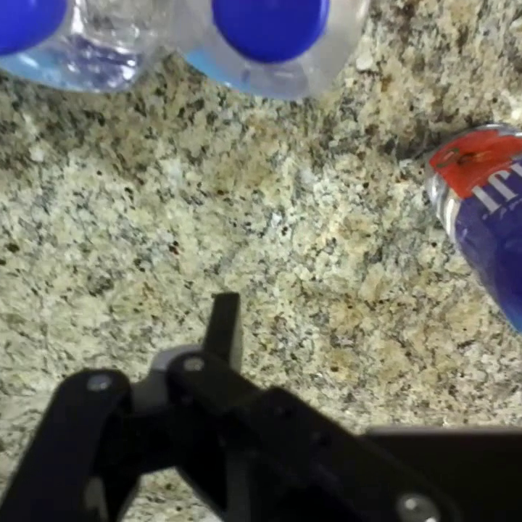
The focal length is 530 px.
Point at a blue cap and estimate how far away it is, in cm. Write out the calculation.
Location: (271, 30)
Edges: (220, 31), (322, 31)
Size in pixels = 322 - 220 = 102 px
Actual size ≈ 2.5 cm
Distance from the camera = focal length × actual size / size in pixels = 530 × 2.5 / 102 = 13.0 cm
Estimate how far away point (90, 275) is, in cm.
36.9
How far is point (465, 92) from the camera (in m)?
0.317
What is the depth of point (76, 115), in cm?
31.7
